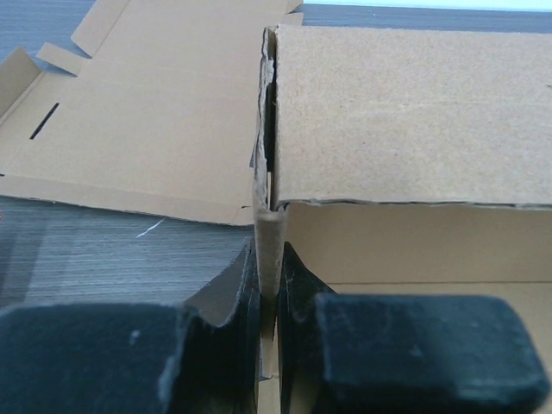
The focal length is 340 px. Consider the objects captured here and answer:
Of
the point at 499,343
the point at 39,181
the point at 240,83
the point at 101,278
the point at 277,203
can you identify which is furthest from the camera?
the point at 240,83

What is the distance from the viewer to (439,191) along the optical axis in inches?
2.66

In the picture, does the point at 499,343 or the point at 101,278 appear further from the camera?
the point at 101,278

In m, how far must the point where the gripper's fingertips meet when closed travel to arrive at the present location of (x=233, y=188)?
0.135

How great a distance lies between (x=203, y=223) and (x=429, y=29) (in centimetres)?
37.9

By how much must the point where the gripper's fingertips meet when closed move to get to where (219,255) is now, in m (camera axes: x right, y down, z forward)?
(-0.039, 0.017, 0.103)

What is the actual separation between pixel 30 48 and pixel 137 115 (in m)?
0.167

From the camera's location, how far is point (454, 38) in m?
0.091

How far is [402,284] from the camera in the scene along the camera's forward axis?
232mm

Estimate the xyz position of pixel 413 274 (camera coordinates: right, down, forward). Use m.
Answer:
(0.088, 0.043, 0.218)

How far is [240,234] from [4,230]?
0.177 metres

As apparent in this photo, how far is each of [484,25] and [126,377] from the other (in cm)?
55.5

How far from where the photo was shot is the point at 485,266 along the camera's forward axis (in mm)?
207

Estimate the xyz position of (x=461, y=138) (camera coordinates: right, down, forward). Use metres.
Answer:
(0.041, -0.016, 0.074)

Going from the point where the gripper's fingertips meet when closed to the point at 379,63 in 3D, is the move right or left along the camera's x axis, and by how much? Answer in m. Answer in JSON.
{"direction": "right", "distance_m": 0.029}

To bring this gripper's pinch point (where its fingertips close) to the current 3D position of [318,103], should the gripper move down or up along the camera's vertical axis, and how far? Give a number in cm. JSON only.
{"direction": "up", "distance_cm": 4.2}

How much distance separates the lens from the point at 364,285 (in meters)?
0.235

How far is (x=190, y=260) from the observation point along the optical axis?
9.81 inches

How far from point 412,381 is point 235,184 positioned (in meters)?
0.255

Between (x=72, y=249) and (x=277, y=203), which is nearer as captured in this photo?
(x=277, y=203)

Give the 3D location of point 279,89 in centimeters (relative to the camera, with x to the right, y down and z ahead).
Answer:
(0.1, -2.8, 7.9)

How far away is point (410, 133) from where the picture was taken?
7.4 centimetres

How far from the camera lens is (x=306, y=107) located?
0.249 ft

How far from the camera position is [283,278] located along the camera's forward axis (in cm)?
10.0

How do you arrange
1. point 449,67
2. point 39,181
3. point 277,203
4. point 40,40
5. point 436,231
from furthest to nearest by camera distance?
point 40,40 → point 39,181 → point 436,231 → point 449,67 → point 277,203

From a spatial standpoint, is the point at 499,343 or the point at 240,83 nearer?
the point at 499,343

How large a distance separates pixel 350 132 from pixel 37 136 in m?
0.321
